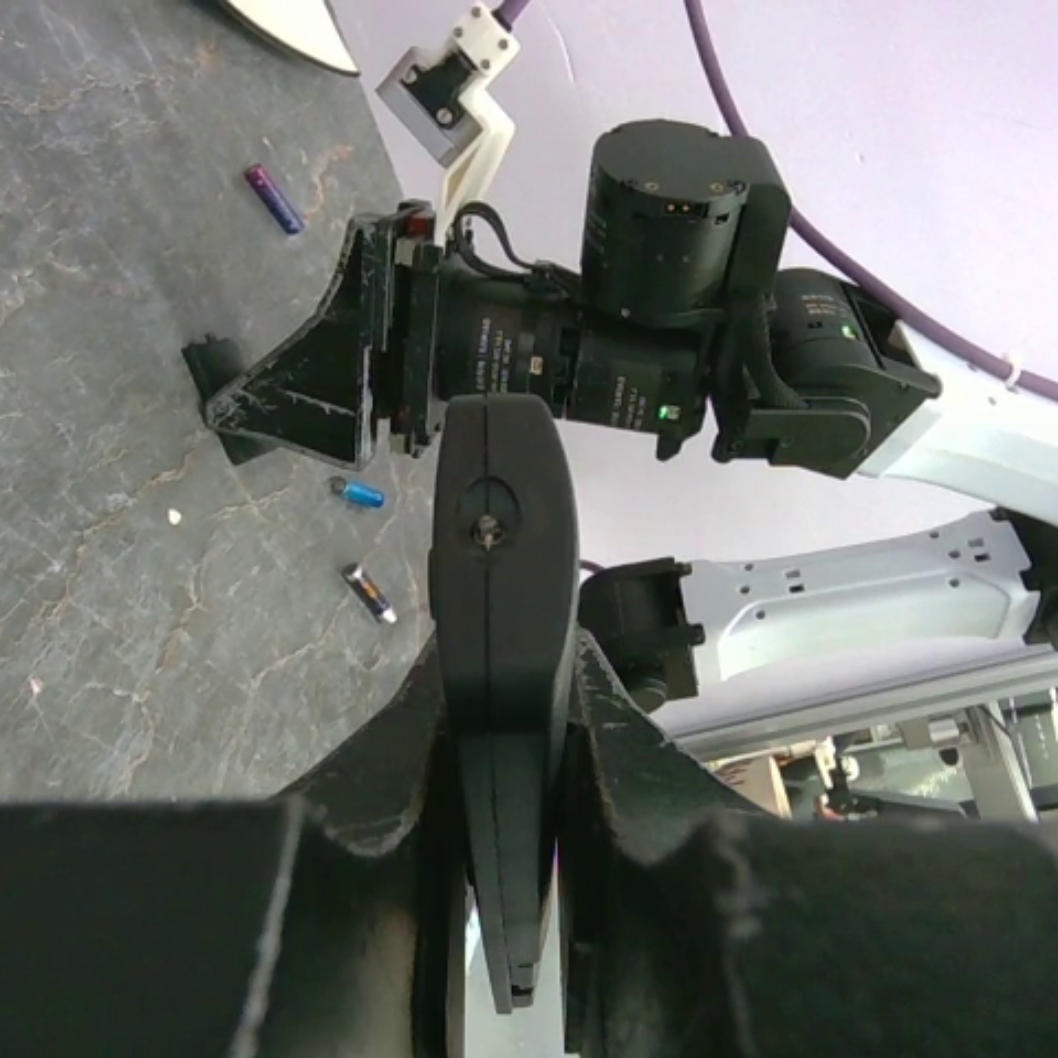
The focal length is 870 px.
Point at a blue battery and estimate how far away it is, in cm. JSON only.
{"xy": [258, 177], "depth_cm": 48.3}
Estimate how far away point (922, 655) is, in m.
0.832
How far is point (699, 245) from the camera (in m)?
0.295
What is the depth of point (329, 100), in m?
0.640
